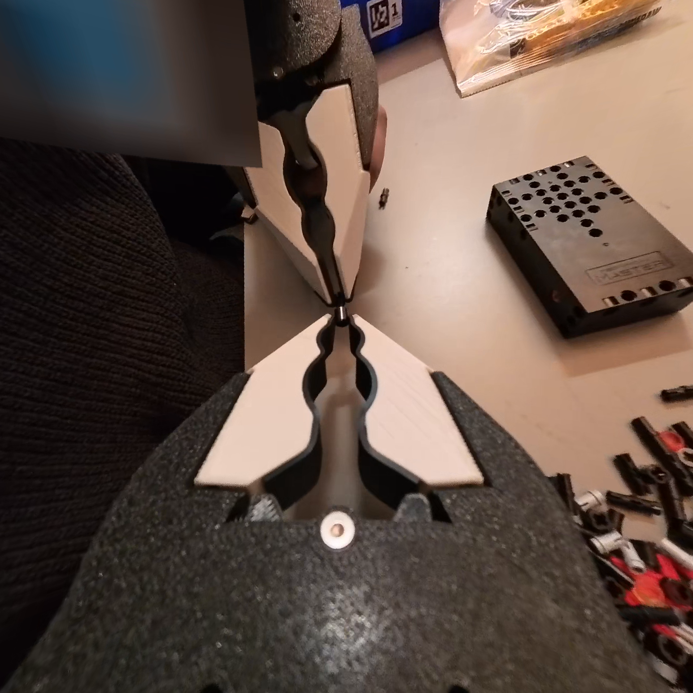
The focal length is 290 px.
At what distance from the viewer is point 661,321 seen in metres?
0.149

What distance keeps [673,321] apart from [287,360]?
0.193 meters

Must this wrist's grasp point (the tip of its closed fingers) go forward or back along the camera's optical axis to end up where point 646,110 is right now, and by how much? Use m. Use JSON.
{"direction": "forward", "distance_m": 0.064}

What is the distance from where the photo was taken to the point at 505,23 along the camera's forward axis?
0.274m

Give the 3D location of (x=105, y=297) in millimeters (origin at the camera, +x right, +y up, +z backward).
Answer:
(-135, 28, -162)

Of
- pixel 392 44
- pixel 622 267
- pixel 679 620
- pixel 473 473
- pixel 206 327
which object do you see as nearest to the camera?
pixel 473 473

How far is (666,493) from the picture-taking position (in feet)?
0.381

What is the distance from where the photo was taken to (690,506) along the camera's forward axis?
0.115 meters

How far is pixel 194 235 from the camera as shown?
0.344 m

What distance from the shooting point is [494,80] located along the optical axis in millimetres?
272

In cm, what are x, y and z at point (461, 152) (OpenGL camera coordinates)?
(9.7, 16.3, -24.4)

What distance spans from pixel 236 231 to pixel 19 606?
0.330m

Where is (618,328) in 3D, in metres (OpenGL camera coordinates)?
(0.143, 0.010, -0.152)

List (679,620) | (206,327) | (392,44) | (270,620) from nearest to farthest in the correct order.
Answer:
1. (270,620)
2. (679,620)
3. (206,327)
4. (392,44)

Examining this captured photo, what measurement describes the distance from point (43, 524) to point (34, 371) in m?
0.066

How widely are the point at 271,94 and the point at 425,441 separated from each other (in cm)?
18.1

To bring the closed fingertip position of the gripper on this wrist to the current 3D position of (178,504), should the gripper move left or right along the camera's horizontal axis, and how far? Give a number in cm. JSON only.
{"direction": "left", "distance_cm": 3.4}

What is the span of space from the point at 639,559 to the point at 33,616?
0.235m

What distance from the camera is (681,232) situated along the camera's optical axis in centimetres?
16.8

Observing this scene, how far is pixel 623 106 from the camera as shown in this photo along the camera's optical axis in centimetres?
22.5

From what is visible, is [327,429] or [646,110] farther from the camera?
[646,110]

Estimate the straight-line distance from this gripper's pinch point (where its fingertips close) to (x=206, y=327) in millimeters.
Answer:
117

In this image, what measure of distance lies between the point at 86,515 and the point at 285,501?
12.8 cm

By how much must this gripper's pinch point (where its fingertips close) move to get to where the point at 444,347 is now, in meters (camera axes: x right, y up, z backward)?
(0.057, -0.015, -0.018)

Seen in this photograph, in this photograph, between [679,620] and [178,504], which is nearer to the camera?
[178,504]

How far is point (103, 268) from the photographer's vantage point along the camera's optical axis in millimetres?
164
